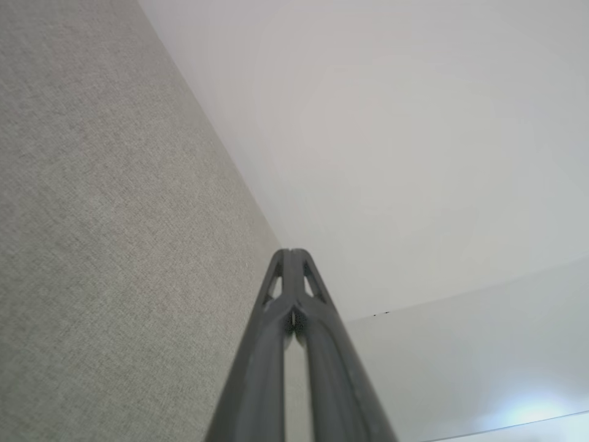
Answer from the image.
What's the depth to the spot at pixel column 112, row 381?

About 17.2 cm.

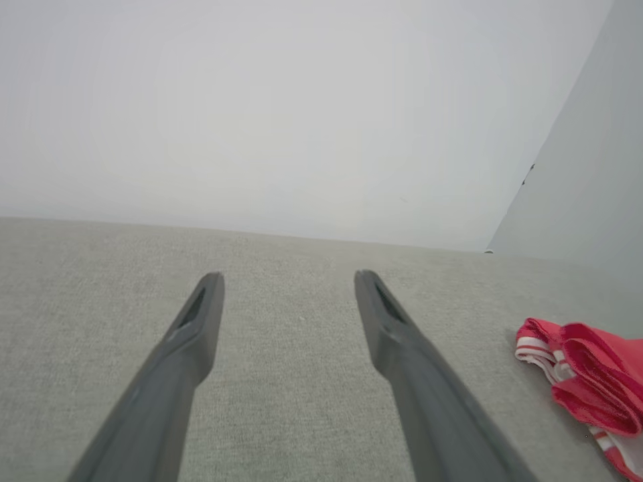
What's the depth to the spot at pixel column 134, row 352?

About 22.2 cm.

